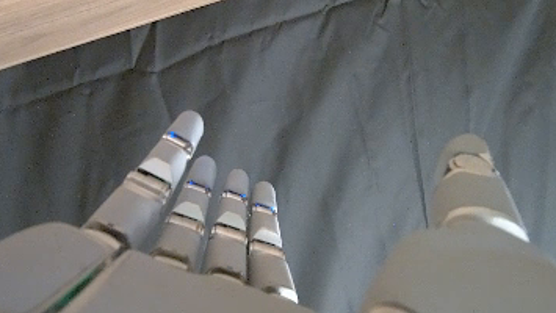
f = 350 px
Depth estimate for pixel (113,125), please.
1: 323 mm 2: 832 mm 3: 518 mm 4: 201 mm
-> 3
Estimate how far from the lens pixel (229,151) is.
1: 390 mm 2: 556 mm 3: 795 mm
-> 2
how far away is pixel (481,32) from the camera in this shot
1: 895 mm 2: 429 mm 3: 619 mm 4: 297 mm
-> 3
